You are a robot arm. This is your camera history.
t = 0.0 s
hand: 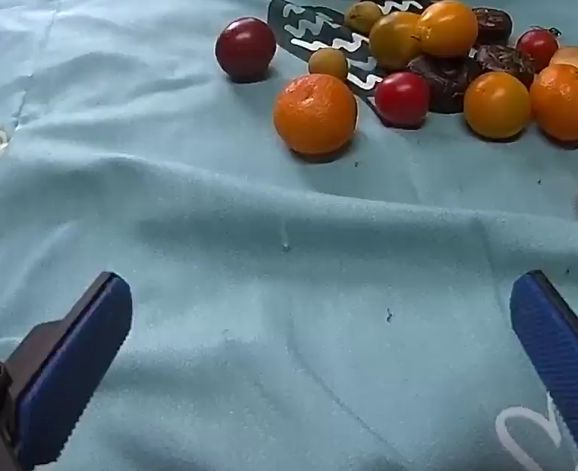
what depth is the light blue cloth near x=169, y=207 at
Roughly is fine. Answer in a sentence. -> The camera sees the light blue cloth near x=169, y=207 at a depth of 9in.
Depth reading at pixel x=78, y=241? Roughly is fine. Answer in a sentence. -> From the viewpoint of this photo, pixel x=78, y=241 is 9in away.
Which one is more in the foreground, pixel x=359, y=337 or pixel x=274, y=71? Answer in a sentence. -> In the depth comparison of pixel x=359, y=337 and pixel x=274, y=71, the closer one is pixel x=359, y=337.
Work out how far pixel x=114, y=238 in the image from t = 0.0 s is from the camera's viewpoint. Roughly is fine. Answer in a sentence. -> Pixel x=114, y=238 in the image from t = 0.0 s appears at a camera distance of 9in.
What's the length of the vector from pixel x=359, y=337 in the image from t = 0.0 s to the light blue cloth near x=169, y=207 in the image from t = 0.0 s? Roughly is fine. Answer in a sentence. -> The distance of pixel x=359, y=337 in the image from t = 0.0 s from the light blue cloth near x=169, y=207 in the image from t = 0.0 s is about 4in.
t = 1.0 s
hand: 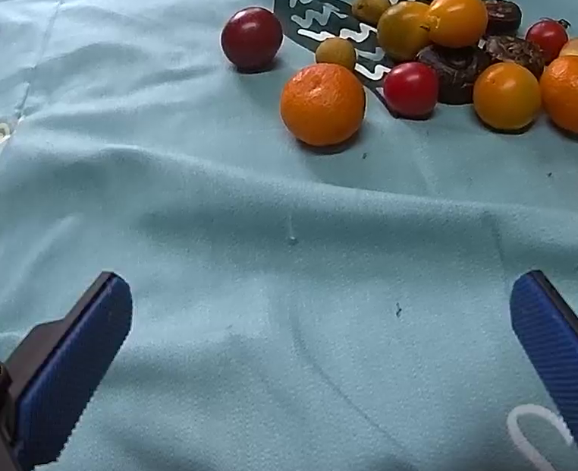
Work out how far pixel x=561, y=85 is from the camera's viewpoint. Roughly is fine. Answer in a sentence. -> From the viewpoint of this photo, pixel x=561, y=85 is 8in away.
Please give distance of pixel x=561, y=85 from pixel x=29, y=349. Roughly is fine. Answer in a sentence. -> Pixel x=29, y=349 lies at a distance from pixel x=561, y=85 of about 10in.
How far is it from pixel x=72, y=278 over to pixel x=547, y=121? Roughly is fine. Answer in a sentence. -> The distance from pixel x=72, y=278 to pixel x=547, y=121 is 11in.
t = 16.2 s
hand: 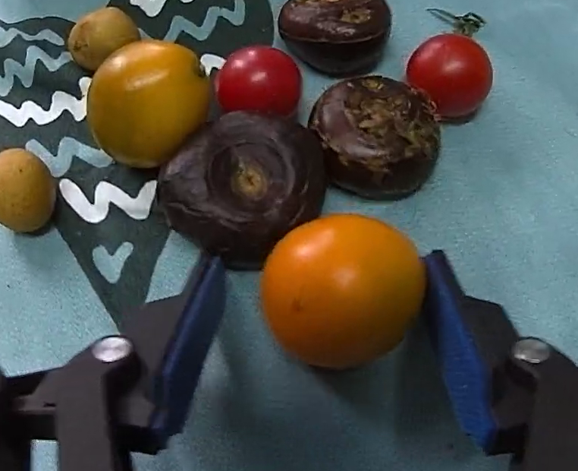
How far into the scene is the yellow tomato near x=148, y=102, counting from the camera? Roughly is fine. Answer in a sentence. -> The distance from the camera to the yellow tomato near x=148, y=102 comes out to 5in.
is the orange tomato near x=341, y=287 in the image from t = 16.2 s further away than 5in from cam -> No
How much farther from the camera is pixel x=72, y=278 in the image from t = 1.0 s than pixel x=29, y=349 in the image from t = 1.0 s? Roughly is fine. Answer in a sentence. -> Pixel x=72, y=278 in the image from t = 1.0 s sits deeper in the scene than pixel x=29, y=349 in the image from t = 1.0 s, by 5in.
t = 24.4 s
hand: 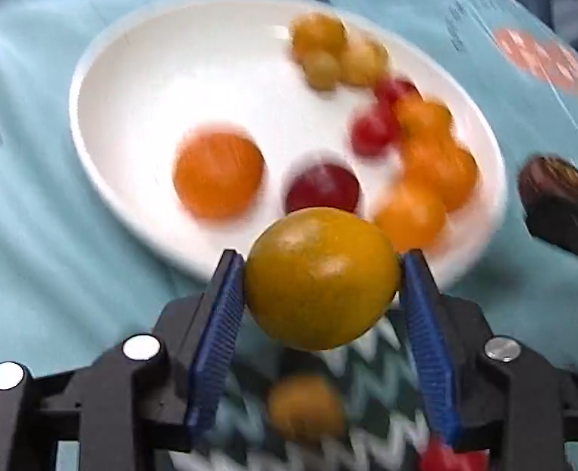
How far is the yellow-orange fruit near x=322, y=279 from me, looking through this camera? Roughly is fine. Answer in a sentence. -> Seen from the camera, the yellow-orange fruit near x=322, y=279 lies at a depth of 4in.
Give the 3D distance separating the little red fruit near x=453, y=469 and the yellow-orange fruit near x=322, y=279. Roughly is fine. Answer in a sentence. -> Measured point to point, the little red fruit near x=453, y=469 and the yellow-orange fruit near x=322, y=279 are 4in apart.
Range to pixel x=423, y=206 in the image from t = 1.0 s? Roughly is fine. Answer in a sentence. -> Seen from the camera, pixel x=423, y=206 in the image from t = 1.0 s lies at a depth of 8in.
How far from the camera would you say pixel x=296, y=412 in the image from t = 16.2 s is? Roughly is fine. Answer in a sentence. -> Pixel x=296, y=412 in the image from t = 16.2 s sits 5in from the camera.
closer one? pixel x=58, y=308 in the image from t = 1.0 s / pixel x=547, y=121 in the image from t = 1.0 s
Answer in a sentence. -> In the comparison between pixel x=58, y=308 in the image from t = 1.0 s and pixel x=547, y=121 in the image from t = 1.0 s, the closer to the camera is pixel x=58, y=308 in the image from t = 1.0 s.
